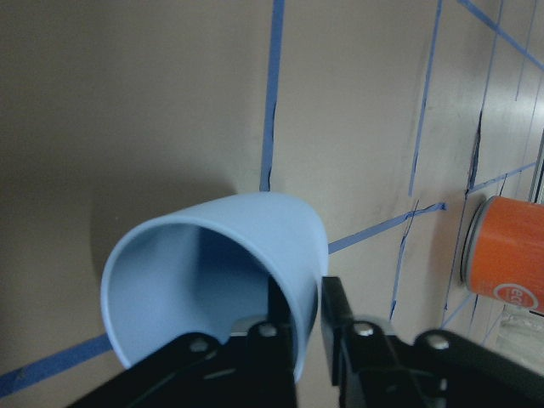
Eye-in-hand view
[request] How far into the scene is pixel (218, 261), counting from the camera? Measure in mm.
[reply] 226 millimeters
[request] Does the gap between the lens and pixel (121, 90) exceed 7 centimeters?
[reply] yes
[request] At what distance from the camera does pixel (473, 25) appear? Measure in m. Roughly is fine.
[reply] 0.48 meters
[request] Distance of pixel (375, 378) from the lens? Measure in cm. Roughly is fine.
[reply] 9 centimeters
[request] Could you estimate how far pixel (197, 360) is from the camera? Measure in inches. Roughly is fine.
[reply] 4 inches
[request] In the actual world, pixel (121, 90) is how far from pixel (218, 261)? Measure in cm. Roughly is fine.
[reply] 10 centimeters
